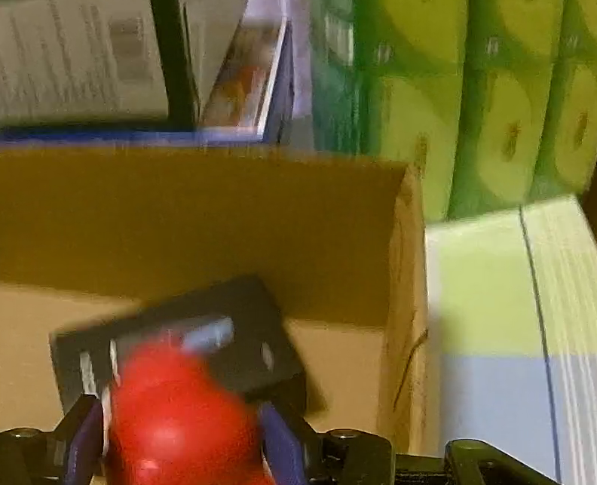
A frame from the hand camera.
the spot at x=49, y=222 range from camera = 0.33 meters
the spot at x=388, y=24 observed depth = 0.32 meters
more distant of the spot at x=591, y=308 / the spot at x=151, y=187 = the spot at x=591, y=308
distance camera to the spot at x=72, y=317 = 0.36 meters
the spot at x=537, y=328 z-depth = 0.36 meters
